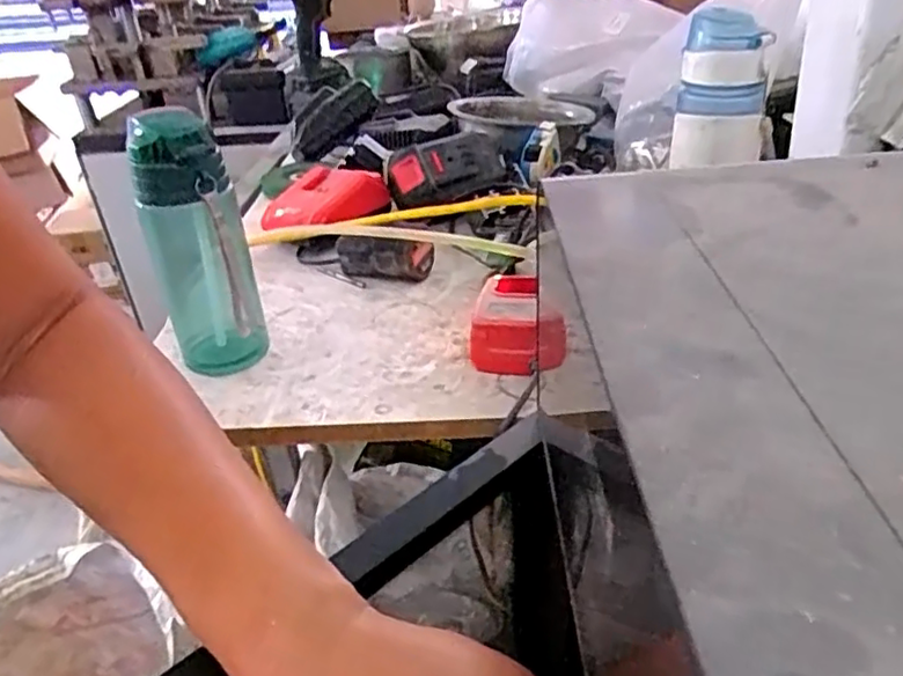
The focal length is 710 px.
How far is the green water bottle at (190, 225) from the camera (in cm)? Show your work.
Edges: (162, 106), (228, 374)
Actual size ~ 20.7 cm
Size in the image = sqrt((228 - 162)**2 + (374 - 106)**2) = 276 px
Depth = focal length * actual size / size in the image = 710 * 20.7 / 276 = 53.2 cm
